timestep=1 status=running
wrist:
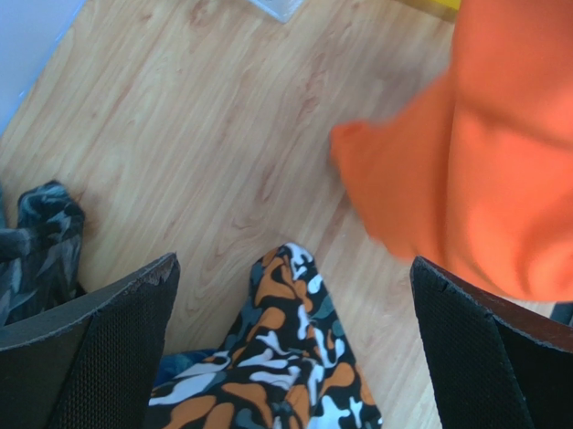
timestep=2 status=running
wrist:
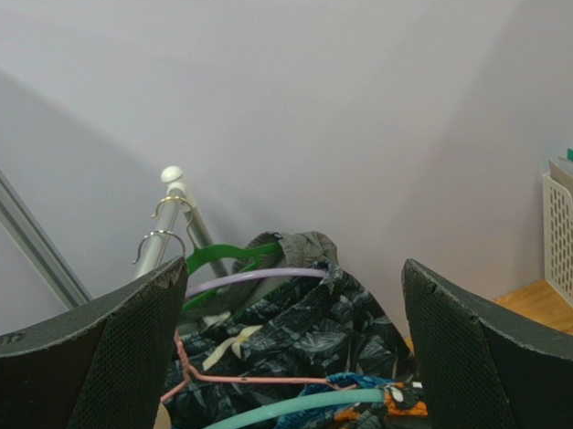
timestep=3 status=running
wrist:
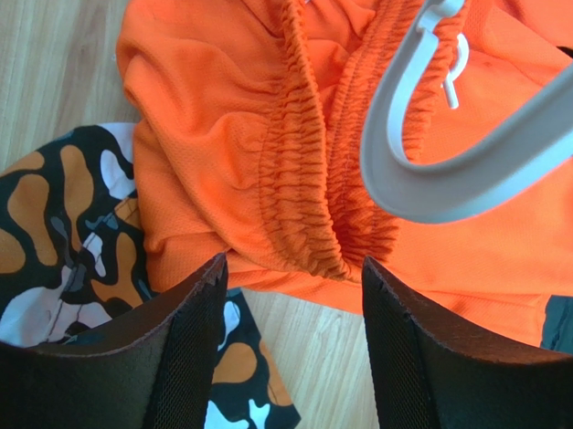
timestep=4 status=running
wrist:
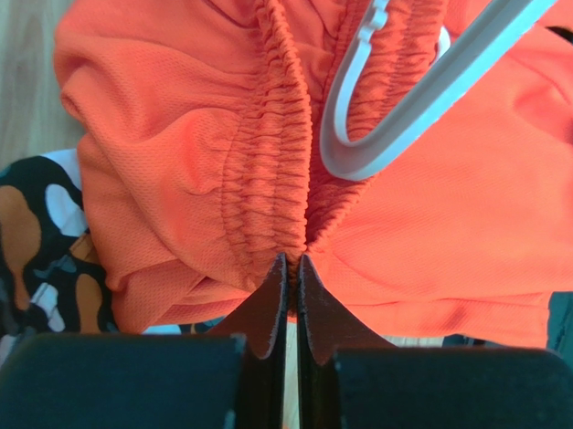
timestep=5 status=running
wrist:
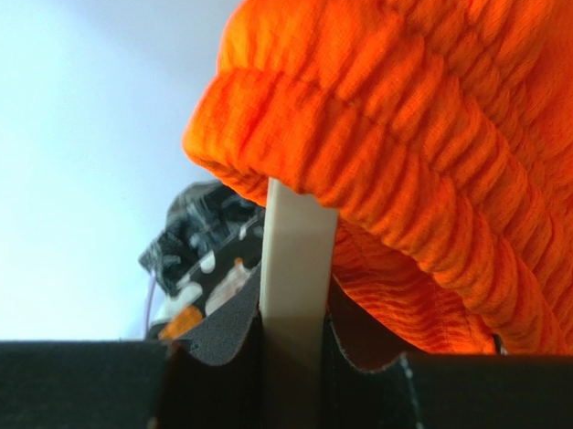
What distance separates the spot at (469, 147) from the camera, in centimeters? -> About 9.3 cm from the camera.
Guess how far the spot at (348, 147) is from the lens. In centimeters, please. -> 8.2 cm.
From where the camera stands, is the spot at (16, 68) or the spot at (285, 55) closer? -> The nearer one is the spot at (285, 55).
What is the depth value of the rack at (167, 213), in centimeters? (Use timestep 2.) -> About 46.8 cm from the camera.
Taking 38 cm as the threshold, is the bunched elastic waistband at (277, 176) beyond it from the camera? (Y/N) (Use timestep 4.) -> N.
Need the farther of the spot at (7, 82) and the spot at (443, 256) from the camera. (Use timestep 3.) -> The spot at (443, 256).
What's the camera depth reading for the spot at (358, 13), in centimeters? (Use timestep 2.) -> The spot at (358, 13) sits about 60.5 cm away.
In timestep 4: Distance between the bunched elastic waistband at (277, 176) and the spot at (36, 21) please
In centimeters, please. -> It comes to 13.9 cm.
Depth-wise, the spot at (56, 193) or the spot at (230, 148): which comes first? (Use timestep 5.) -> Pretty sure it's the spot at (230, 148).
